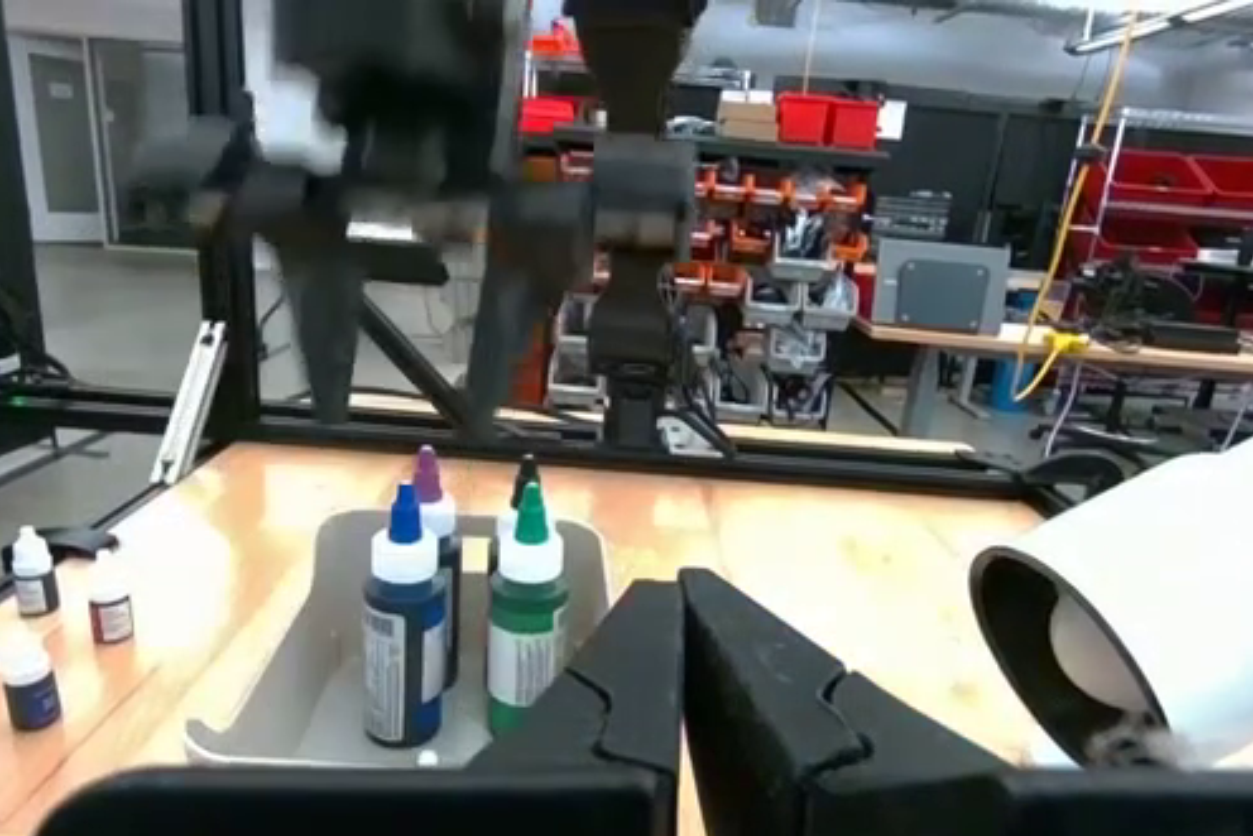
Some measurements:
estimated width of the blue-filled bottle at [405, 589]: 0.03 metres.
the blue-filled bottle at [405, 589] long side: 0.12 metres.
the blue-filled bottle at [405, 589] depth (from camera): 0.34 metres.
